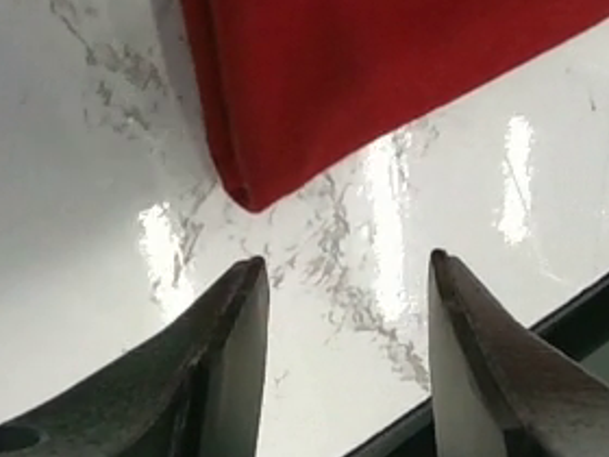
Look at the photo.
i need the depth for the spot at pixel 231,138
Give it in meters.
That's 0.155 m.
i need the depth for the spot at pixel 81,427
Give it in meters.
That's 0.079 m.
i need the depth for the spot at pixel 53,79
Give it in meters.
That's 0.138 m.
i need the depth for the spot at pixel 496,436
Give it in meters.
That's 0.078 m.
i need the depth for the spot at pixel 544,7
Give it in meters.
That's 0.179 m.
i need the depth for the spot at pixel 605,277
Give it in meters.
That's 0.295 m.
